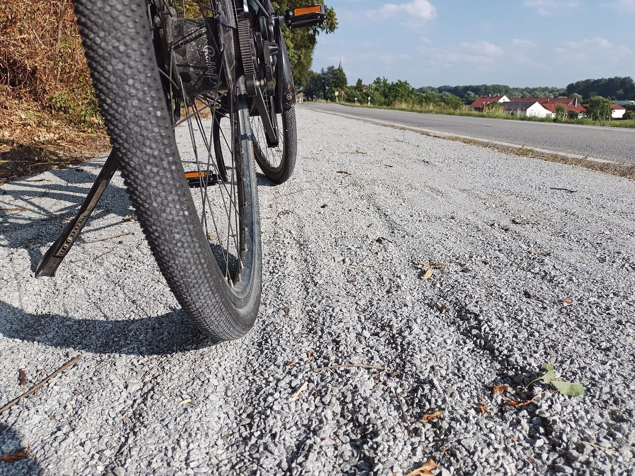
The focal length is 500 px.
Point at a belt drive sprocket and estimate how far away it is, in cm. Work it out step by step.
Location: (247, 56)
Endpoints: (243, 19), (252, 96)
Span in the image = √((252 − 243)² + (96 − 19)²) = 78 px
Real span ≈ 17.2 cm
Distance = focal length × real span ÷ span in the image = 500 × 17.2 ÷ 78 = 110.3 cm
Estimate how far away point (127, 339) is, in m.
0.94
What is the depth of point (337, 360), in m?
0.88
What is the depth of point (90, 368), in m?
0.87
